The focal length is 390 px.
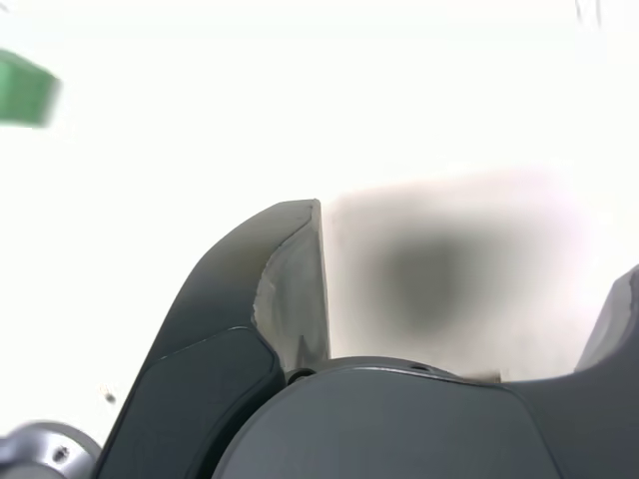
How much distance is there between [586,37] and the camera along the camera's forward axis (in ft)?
0.825

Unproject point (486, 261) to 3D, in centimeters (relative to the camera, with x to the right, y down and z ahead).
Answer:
(12.8, 1.6, 29.2)

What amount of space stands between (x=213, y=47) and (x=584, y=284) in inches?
12.63

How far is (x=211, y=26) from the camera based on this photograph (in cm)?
26.0

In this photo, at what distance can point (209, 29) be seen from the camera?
0.856 feet

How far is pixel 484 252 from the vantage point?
290 millimetres

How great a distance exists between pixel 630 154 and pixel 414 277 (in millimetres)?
171

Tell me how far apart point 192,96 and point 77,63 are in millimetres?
83

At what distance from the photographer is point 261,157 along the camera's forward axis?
11.03 inches

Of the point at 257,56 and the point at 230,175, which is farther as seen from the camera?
the point at 230,175

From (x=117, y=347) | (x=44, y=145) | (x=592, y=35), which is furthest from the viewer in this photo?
(x=117, y=347)

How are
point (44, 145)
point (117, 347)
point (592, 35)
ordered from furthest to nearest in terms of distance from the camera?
point (117, 347) > point (44, 145) > point (592, 35)

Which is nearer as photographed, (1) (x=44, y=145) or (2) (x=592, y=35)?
(2) (x=592, y=35)

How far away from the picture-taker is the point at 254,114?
27.3cm

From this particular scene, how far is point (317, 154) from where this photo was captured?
0.278m

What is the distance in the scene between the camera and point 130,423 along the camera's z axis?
0.201 feet

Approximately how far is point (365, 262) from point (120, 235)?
0.190m

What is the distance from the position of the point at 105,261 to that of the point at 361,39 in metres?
0.253

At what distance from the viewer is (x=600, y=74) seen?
25.6 centimetres

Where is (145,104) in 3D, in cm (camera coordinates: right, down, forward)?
(-12.1, -9.6, 27.5)

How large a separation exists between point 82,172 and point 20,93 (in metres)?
0.062

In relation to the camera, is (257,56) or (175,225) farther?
(175,225)

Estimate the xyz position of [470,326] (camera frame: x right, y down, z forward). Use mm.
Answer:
(121, 68, 306)
